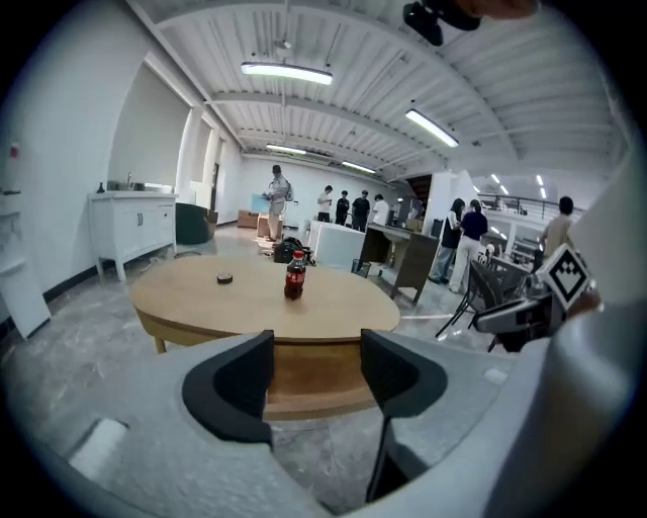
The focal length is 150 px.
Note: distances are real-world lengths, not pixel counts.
Between the point at (337, 375) and the point at (386, 155), how far is it? A rough figure will do. -> around 5.4 m
Do you think the point at (395, 146) or the point at (366, 291) is closer to the camera? -> the point at (366, 291)
Please tell me whether the point at (386, 155) or the point at (269, 323) is farther from the camera. -> the point at (386, 155)
does the point at (337, 375) sit further than 0.5 m away from the lens -> no
